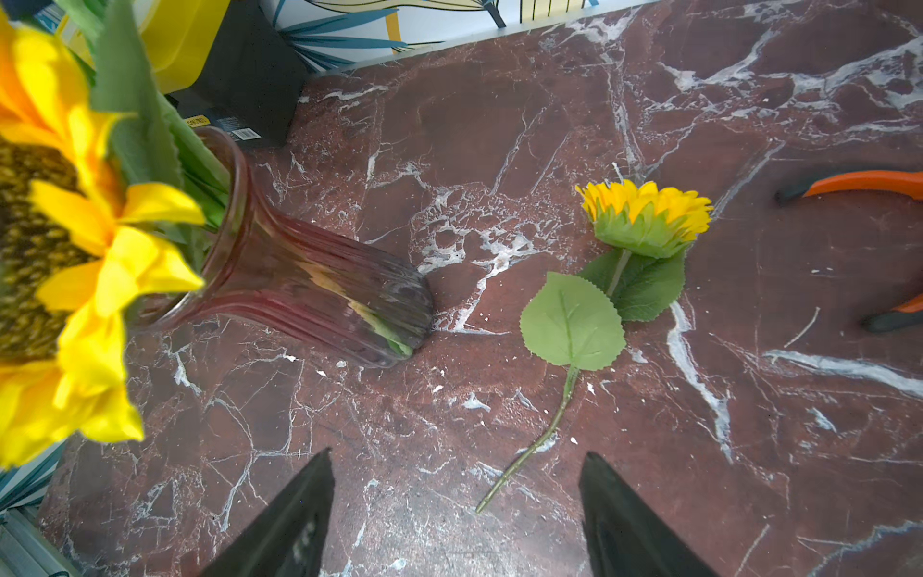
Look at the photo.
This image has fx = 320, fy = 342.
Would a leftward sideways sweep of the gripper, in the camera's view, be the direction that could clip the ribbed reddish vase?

Yes.

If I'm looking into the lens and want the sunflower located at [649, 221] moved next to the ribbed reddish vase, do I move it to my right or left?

Right.

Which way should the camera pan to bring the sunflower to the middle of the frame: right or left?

Right.

